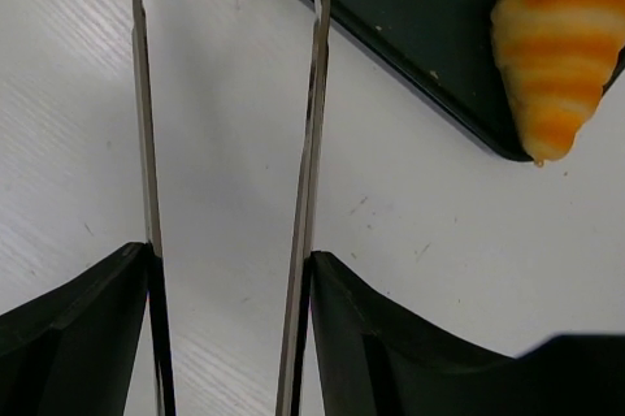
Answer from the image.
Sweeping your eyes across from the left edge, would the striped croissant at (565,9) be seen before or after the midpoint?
after
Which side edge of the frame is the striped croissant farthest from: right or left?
left
